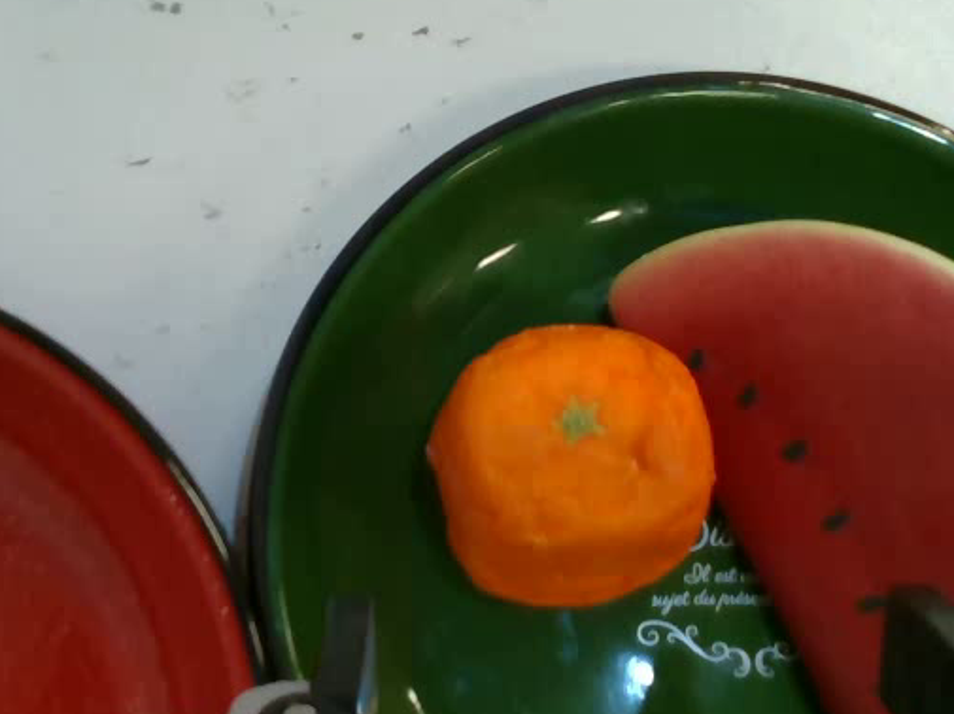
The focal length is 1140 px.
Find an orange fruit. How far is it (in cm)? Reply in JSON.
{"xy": [569, 444], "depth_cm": 23.7}
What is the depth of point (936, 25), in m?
0.329
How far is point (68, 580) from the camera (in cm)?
27.1
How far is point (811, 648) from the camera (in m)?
0.267
